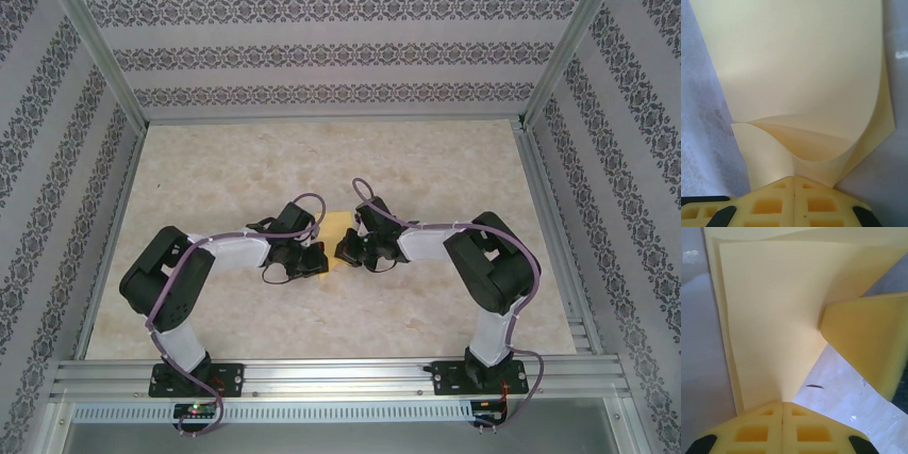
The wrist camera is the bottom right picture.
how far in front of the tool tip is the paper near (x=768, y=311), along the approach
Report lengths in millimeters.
About 7 mm

